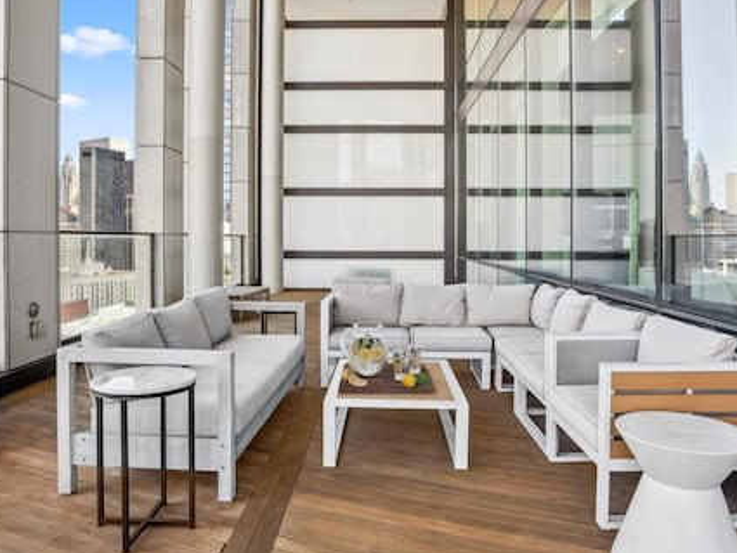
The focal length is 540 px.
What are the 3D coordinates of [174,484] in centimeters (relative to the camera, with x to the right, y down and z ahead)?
(-91, 96, 262)

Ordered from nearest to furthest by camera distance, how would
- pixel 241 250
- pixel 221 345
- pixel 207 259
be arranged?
pixel 221 345
pixel 207 259
pixel 241 250

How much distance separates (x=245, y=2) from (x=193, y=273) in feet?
17.9

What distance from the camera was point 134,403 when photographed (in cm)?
248

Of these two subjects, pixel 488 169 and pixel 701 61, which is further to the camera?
pixel 488 169

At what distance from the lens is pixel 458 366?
4.96 metres

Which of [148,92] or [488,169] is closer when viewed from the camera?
[148,92]

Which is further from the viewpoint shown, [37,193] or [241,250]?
[241,250]

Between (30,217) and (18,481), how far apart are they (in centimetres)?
230

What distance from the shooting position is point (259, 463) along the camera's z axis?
2.81 metres

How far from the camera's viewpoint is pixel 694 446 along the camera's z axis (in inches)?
71.4

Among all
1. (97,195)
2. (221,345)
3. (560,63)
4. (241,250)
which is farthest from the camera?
(241,250)

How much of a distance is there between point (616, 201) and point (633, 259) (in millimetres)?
417

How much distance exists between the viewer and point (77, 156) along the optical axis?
487cm

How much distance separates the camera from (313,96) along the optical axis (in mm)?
10613

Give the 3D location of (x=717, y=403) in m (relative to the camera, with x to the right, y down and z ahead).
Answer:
(1.38, 0.49, 2.16)

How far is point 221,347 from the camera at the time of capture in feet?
11.7

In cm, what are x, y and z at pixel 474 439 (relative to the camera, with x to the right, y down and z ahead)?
(61, 93, 318)

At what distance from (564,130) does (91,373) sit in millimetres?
3734

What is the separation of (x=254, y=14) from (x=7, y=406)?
307 inches

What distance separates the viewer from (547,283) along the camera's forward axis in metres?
4.68

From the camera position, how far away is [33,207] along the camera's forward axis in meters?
4.19

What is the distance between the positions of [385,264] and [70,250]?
6.75m
